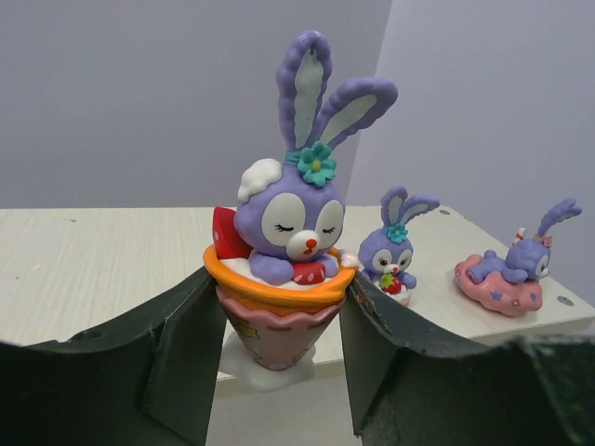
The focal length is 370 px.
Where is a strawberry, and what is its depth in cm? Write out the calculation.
Location: (230, 245)
Opposite edges: (230, 209), (233, 257)
Size in the image = sqrt((233 - 230)^2 + (257 - 209)^2) = 48 px
Physical size ≈ 1.6 cm
Distance from the camera = focal length * physical size / size in the image = 370 * 1.6 / 48 = 12.3 cm
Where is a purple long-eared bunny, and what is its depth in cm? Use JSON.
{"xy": [290, 213], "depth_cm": 10.5}
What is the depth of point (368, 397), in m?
0.08
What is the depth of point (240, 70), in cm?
53.4
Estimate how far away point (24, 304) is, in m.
0.21
